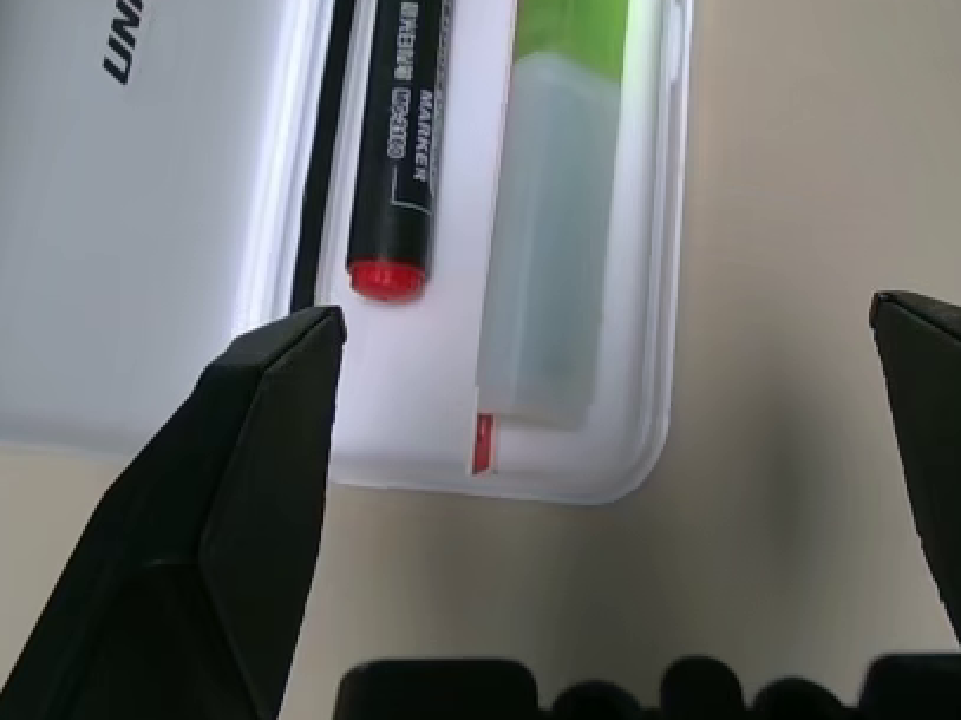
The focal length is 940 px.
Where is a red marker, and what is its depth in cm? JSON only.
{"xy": [414, 5], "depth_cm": 22.2}
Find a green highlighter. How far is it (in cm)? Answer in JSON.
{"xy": [534, 376], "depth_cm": 19.3}
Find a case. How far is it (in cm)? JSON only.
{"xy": [100, 187], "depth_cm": 17.9}
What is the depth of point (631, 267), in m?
0.207
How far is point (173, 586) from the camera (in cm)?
7.7
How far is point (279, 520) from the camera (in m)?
0.098
